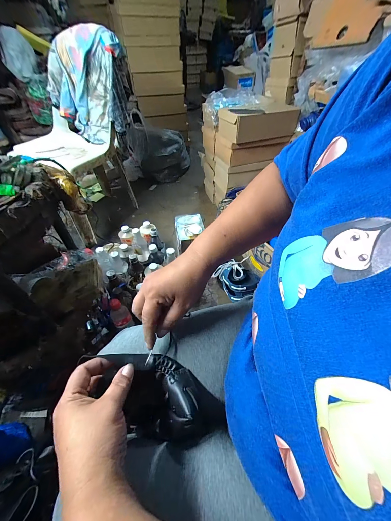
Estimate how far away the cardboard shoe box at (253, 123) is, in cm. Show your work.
Edge pixels: (218, 124), (298, 119)
True size ≈ 36.6 cm
Size in the image = √((298 − 218)² + (124 − 119)²) = 80 px
Focal length ≈ 220 px
Depth = focal length × true size / size in the image = 220 × 36.6 / 80 = 100.7 cm
